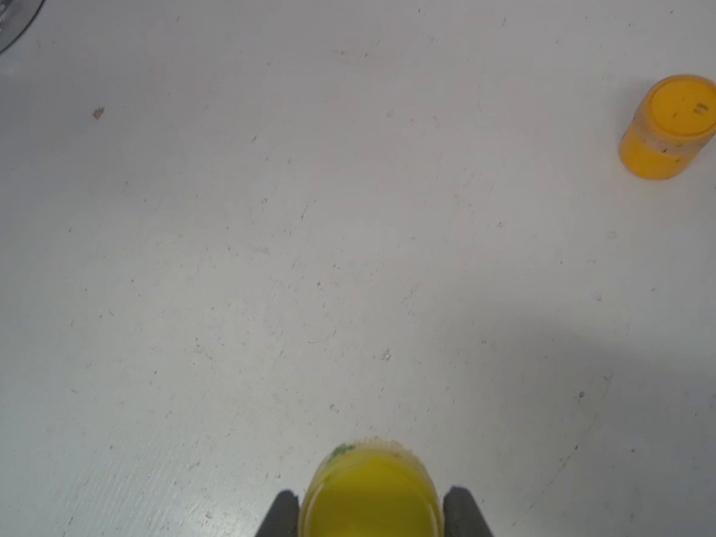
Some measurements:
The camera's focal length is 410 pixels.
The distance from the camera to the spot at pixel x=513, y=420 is 19.7 cm.
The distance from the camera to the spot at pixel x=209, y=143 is 29.1 cm.
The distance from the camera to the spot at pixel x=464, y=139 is 25.3 cm.
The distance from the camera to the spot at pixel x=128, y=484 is 22.1 cm.
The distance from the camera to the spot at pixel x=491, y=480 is 19.0 cm.
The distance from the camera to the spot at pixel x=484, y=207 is 23.6 cm.
